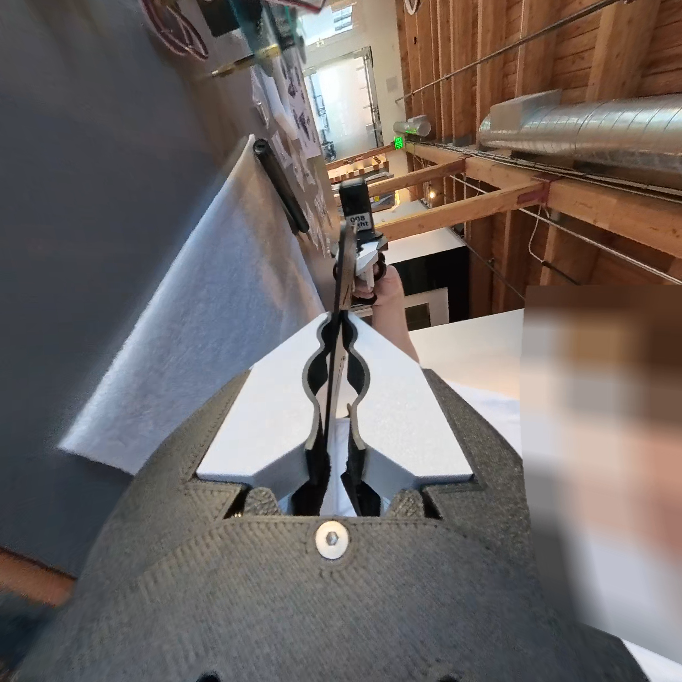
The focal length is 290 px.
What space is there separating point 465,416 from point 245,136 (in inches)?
12.74

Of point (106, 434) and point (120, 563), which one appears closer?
point (120, 563)

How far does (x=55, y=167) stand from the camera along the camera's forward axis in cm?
9.4

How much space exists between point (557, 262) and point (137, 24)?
151.10 inches

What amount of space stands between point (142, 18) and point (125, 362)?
0.196 m

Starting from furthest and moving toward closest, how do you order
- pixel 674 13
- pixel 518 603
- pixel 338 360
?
1. pixel 674 13
2. pixel 338 360
3. pixel 518 603

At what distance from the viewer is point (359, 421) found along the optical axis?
3.03 inches

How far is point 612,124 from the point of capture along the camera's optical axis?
1.778 m

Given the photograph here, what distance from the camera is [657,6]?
1.990 m

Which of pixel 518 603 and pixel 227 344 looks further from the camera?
pixel 227 344

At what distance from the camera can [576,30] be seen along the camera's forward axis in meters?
2.683

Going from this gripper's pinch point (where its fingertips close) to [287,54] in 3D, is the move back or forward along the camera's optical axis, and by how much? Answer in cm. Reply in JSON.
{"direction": "forward", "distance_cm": 7.1}

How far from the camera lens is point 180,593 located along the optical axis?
0.145 feet

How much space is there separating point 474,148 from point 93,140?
608.8cm

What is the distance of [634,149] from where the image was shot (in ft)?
5.452

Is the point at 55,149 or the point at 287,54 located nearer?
the point at 55,149

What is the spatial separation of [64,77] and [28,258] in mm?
77

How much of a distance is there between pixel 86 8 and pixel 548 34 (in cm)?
469.5

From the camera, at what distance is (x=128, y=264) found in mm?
114

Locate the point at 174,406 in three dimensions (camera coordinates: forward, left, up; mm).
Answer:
(118, 69, -27)

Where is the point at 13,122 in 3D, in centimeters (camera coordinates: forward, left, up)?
(8.5, 9.7, 6.5)

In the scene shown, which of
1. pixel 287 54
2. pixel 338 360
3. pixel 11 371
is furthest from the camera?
pixel 287 54

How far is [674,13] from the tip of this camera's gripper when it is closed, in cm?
359.0

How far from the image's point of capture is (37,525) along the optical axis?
7.1cm

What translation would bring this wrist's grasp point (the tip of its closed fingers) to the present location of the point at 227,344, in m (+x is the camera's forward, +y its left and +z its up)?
(0.014, 0.065, -0.016)

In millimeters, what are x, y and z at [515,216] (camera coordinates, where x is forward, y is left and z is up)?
(3989, -2434, 1731)

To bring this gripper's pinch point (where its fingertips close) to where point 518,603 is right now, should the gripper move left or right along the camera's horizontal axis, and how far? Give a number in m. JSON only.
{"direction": "right", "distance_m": 0.027}
